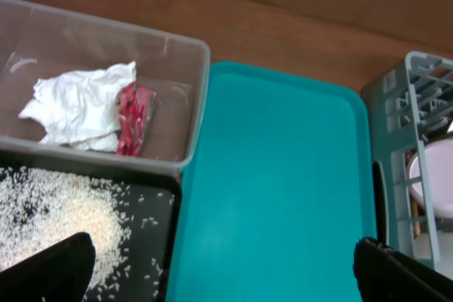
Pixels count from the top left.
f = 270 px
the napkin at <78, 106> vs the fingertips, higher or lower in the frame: Higher
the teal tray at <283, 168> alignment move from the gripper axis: Right: 93mm, down: 145mm
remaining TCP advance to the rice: 198mm
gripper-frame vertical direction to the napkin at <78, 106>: Down
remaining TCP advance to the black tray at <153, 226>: 219mm
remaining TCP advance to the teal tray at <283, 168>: 312mm
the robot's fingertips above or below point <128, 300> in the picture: Above
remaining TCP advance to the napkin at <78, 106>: 290mm
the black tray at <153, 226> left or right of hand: Left
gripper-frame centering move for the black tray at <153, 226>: Left: 100mm, down: 185mm
